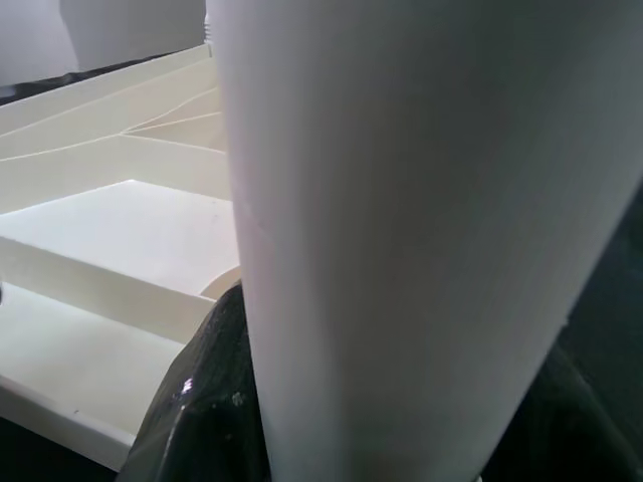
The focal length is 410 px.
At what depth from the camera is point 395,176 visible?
0.154ft

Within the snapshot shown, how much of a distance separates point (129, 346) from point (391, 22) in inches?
5.88

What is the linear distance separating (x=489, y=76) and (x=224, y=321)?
0.050 m

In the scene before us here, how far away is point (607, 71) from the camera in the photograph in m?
0.042

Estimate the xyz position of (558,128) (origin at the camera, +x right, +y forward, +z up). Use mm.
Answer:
(26, 44, 12)

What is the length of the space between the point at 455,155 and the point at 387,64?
12 millimetres

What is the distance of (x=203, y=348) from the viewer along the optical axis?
0.062 m

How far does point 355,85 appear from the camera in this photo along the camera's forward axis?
4.4cm

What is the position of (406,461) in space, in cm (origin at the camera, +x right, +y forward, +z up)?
(1.2, 5.6, -3.1)

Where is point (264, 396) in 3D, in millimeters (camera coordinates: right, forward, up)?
(-8, 59, -23)

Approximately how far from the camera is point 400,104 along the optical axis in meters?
0.044

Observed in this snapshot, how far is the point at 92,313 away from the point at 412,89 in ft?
0.547

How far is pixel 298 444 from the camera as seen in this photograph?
0.192 ft

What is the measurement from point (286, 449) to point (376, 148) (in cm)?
4.5

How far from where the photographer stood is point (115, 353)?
14.7 cm

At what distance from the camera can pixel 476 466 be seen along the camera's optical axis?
0.059 meters

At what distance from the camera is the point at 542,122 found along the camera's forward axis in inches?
1.72

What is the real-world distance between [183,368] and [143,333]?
0.109m
